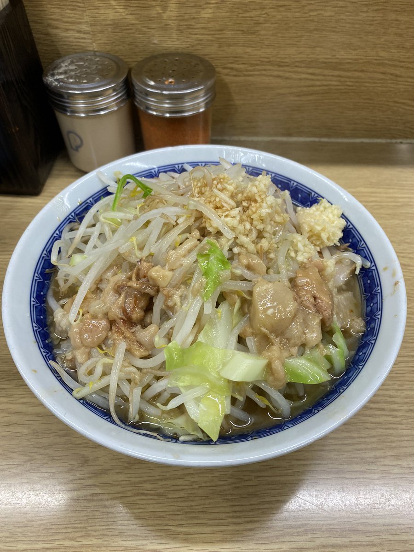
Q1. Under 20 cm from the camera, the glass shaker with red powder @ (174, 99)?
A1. No

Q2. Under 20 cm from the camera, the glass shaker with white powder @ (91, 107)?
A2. No

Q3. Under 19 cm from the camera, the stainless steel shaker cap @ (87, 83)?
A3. No

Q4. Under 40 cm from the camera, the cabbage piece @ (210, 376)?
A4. Yes

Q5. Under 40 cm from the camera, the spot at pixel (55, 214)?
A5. Yes

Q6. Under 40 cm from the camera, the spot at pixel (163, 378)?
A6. Yes

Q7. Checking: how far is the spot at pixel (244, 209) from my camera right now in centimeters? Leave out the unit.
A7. 29.8

